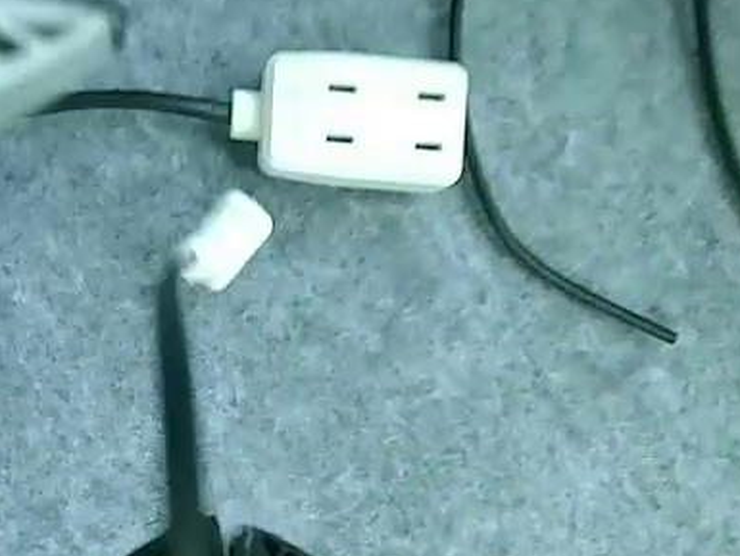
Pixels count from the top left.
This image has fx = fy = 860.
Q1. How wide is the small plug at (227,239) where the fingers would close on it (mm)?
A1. 15

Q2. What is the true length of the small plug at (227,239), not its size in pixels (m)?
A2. 0.027

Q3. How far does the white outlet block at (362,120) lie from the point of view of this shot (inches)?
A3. 8.2

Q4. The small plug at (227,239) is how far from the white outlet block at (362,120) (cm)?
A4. 4.4

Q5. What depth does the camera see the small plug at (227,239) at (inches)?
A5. 8.6

